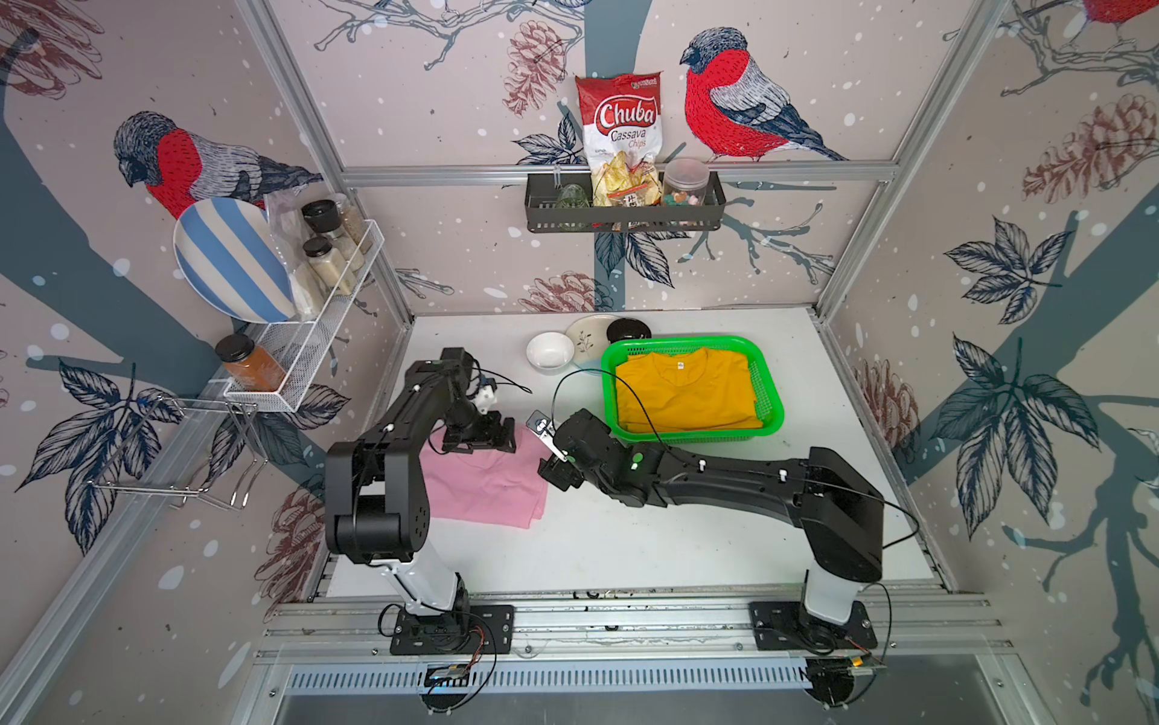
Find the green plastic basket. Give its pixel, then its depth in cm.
(769, 409), 94.7 cm
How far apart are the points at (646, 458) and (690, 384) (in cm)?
46.4
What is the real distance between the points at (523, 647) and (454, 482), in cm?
32.7
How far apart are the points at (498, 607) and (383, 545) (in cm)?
38.3
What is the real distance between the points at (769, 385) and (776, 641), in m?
0.478
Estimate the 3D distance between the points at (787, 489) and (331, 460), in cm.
49.5
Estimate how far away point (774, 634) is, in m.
0.735
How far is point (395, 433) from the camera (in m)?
0.512
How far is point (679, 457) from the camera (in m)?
0.578
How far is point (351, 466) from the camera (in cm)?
47.3
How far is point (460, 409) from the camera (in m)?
0.747
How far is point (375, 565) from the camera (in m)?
0.511
